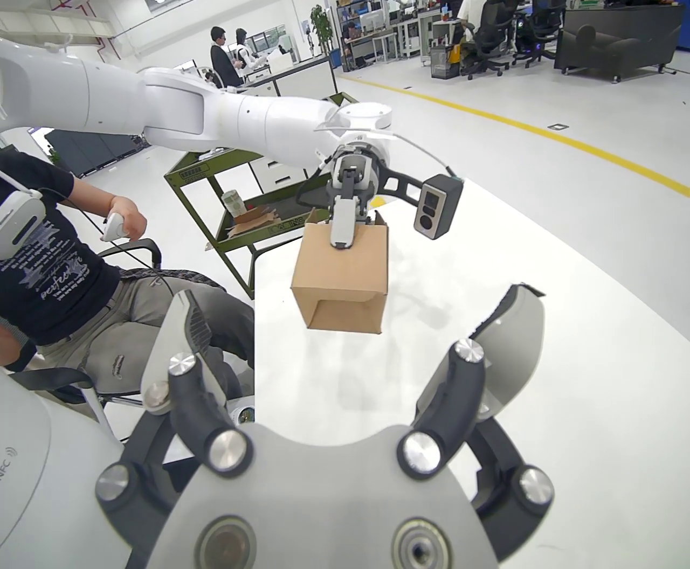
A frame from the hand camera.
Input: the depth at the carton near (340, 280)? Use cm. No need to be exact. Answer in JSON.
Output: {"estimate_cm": 22}
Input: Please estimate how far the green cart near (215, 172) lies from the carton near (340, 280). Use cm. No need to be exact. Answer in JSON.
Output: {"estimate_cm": 84}
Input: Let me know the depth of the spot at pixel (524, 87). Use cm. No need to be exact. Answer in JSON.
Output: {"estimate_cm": 243}
